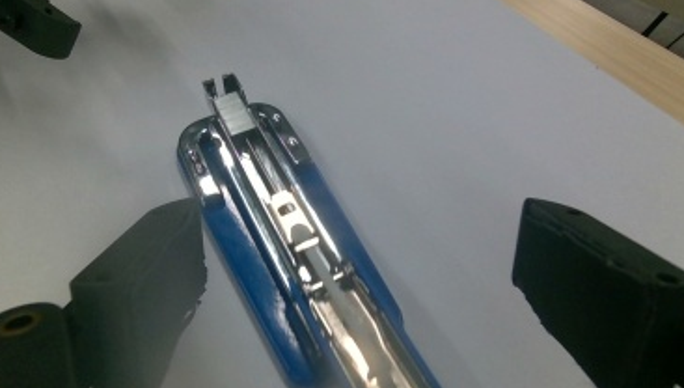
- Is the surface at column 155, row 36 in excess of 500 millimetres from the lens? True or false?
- false
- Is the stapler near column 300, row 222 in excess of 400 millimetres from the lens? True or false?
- false
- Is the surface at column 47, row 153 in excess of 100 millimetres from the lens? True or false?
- true
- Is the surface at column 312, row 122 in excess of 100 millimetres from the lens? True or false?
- true
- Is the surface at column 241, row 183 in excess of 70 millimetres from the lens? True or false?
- true
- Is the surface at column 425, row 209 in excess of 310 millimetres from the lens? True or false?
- false
